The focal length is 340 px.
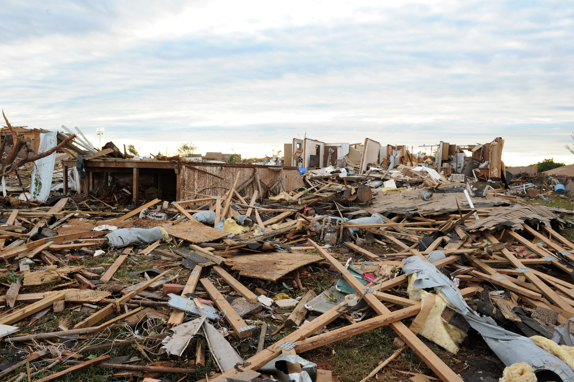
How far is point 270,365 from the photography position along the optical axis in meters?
3.27

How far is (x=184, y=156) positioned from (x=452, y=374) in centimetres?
2454

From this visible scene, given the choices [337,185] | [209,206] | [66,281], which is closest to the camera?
[66,281]

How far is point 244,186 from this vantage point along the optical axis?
46.9 ft

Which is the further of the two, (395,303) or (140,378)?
(395,303)

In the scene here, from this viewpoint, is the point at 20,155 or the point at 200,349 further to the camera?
the point at 20,155

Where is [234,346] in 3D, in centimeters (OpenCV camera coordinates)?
(-61, 178, 390)

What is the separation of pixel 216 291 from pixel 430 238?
5.00 meters

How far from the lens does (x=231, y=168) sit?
13.7m

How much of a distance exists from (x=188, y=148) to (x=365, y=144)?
18.4m

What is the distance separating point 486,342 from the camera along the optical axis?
3.98 metres

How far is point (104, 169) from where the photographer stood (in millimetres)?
13453

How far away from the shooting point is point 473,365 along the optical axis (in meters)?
3.75

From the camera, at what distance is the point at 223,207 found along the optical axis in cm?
1037

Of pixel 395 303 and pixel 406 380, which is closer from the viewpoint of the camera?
pixel 406 380

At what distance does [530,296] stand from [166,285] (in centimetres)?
549

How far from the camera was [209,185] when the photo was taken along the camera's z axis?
516 inches

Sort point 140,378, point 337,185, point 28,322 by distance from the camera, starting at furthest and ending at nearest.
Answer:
point 337,185
point 28,322
point 140,378

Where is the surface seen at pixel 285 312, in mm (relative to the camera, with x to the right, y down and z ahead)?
(-28, 1740, 4879)

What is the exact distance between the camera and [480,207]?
32.7 feet

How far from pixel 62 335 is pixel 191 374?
1699mm

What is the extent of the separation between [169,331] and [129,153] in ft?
50.2

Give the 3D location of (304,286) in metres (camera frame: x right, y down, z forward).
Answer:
(0.31, 1.64, 5.85)
